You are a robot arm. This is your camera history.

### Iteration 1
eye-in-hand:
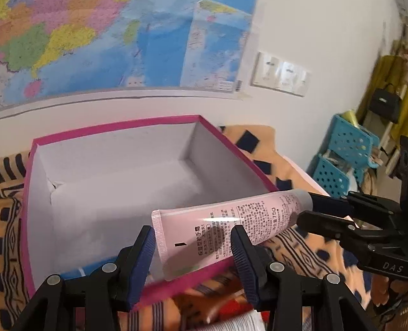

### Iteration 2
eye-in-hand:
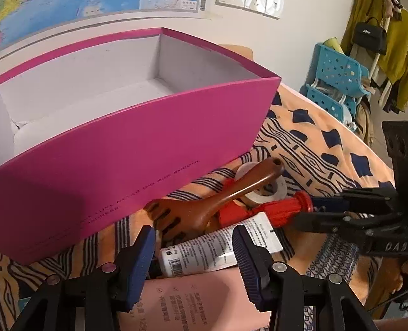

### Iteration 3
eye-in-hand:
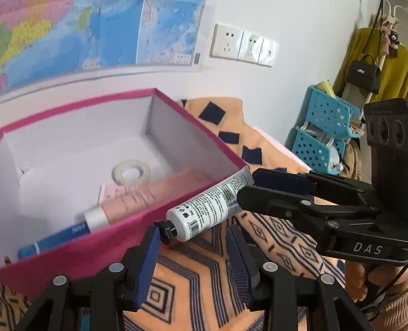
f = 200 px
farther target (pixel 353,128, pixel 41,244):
pixel 353,128
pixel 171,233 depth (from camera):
4.6 inches
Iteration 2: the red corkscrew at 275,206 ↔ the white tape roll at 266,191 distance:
1.3 inches
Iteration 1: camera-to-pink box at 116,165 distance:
12.9 inches
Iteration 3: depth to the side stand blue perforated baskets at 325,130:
29.8 inches
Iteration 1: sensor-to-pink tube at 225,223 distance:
5.1 inches
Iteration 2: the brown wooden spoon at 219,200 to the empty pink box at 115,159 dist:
3.7 inches
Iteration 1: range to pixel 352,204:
6.2 inches
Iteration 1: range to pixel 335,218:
5.3 inches
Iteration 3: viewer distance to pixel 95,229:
6.8 inches
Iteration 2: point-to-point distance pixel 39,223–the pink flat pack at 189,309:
4.3 inches
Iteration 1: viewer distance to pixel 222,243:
5.1 inches
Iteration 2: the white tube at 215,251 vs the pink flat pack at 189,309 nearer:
the pink flat pack
